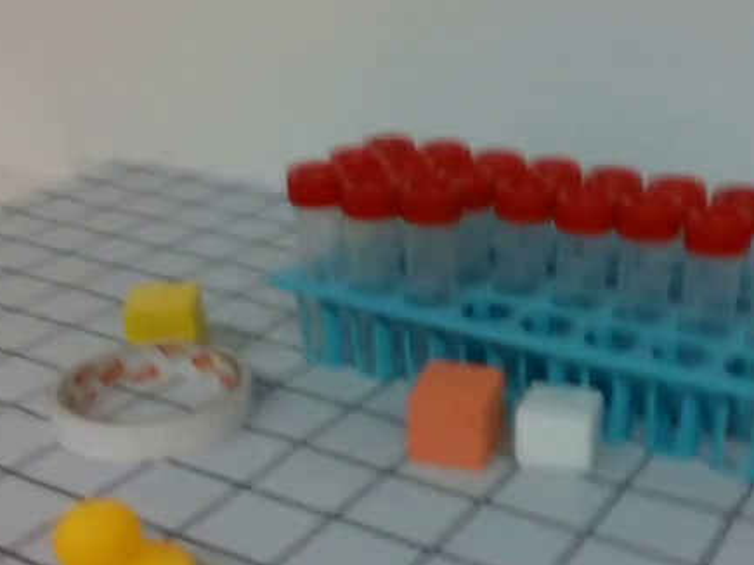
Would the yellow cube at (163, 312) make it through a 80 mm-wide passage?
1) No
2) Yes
2
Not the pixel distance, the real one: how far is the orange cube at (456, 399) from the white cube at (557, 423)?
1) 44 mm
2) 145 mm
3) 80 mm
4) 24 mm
1
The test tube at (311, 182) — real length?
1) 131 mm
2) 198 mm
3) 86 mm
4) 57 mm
4
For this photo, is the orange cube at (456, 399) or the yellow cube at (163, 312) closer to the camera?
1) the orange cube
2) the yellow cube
1
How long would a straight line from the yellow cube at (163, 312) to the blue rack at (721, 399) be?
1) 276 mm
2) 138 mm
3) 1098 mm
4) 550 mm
1
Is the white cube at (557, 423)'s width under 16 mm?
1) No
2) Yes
1
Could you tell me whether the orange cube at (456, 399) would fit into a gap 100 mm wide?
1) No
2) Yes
2
